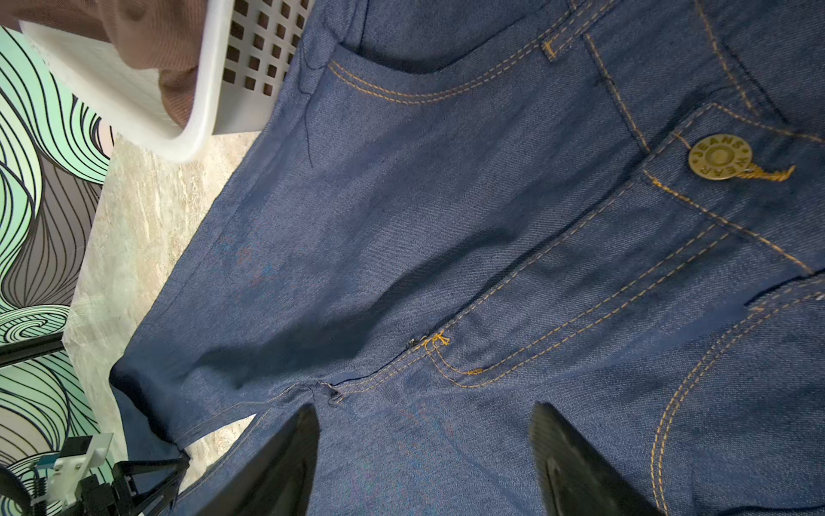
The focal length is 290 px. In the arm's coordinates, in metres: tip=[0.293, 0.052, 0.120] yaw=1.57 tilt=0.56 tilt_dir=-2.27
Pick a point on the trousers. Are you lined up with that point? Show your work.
Trousers: pixel (468, 246)
Where the gripper would land: (486, 325)
Gap right in the image ≈ -0.017 m
Gap up in the image ≈ 0.046 m
Image right, in the arm's axes = (cos(yaw), sin(yaw)) = (cos(1.57), sin(1.57)) = (0.001, 1.000)
Image up, in the arm's axes = (-sin(yaw), cos(yaw)) = (-1.000, 0.001)
Move = gap right · image right + gap up · image up = -0.017 · (0.001, 1.000) + 0.046 · (-1.000, 0.001) = (-0.046, -0.017) m
Goal = tip + move = (0.293, 0.052) + (-0.046, -0.017) = (0.247, 0.035) m
Distance to move = √((-0.046)² + (-0.017)²) = 0.049 m
Lined up (within 0.02 m)? 0.049 ≥ 0.02, so no
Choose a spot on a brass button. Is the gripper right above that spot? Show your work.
Brass button: pixel (720, 155)
Where the gripper would land: (486, 325)
Gap right in the image ≈ 0.104 m
Gap up in the image ≈ 0.090 m
Image right, in the arm's axes = (cos(yaw), sin(yaw)) = (cos(1.57), sin(1.57)) = (0.001, 1.000)
Image up, in the arm's axes = (-sin(yaw), cos(yaw)) = (-1.000, 0.001)
Move = gap right · image right + gap up · image up = 0.104 · (0.001, 1.000) + 0.090 · (-1.000, 0.001) = (-0.090, 0.104) m
Goal = tip + move = (0.293, 0.052) + (-0.090, 0.104) = (0.203, 0.156) m
Distance to move = √((-0.090)² + 0.104²) = 0.138 m
Lined up (within 0.02 m)? 0.138 ≥ 0.02, so no
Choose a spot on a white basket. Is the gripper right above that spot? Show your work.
White basket: pixel (253, 31)
Where the gripper would land: (486, 325)
Gap right in the image ≈ -0.117 m
Gap up in the image ≈ 0.157 m
Image right, in the arm's axes = (cos(yaw), sin(yaw)) = (cos(1.57), sin(1.57)) = (0.001, 1.000)
Image up, in the arm's axes = (-sin(yaw), cos(yaw)) = (-1.000, 0.001)
Move = gap right · image right + gap up · image up = -0.117 · (0.001, 1.000) + 0.157 · (-1.000, 0.001) = (-0.157, -0.117) m
Goal = tip + move = (0.293, 0.052) + (-0.157, -0.117) = (0.136, -0.065) m
Distance to move = √((-0.157)² + (-0.117)²) = 0.196 m
Lined up (within 0.02 m)? 0.196 ≥ 0.02, so no
